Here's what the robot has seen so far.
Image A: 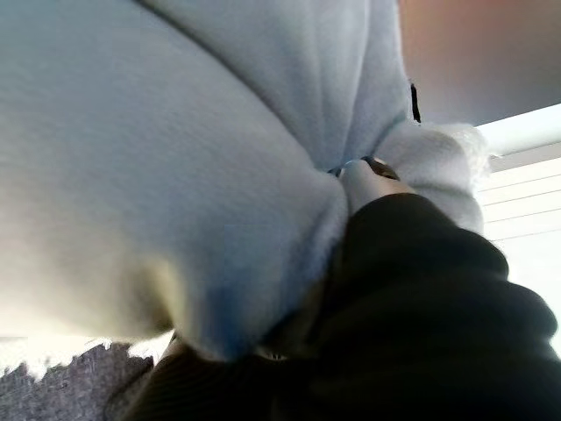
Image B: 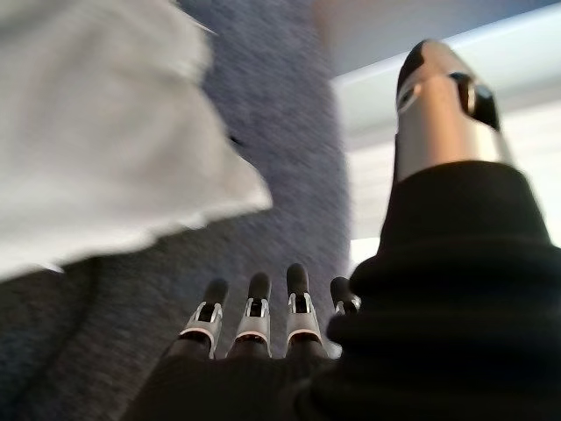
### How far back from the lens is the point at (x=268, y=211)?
32.8 cm

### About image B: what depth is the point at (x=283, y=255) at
31.9 cm

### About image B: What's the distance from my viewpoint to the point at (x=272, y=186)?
32.8 cm

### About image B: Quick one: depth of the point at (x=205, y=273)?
32.3 cm

